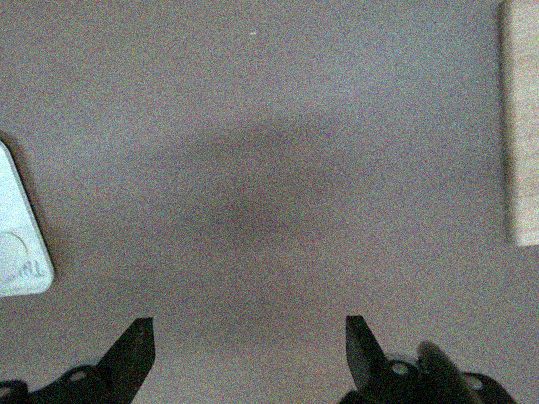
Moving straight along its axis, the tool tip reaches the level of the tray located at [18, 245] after 27.3cm.
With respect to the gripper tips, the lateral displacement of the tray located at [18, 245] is 32.8cm left.
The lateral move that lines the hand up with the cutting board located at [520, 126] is 25.1cm right.
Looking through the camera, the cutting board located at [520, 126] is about 30.9cm away.
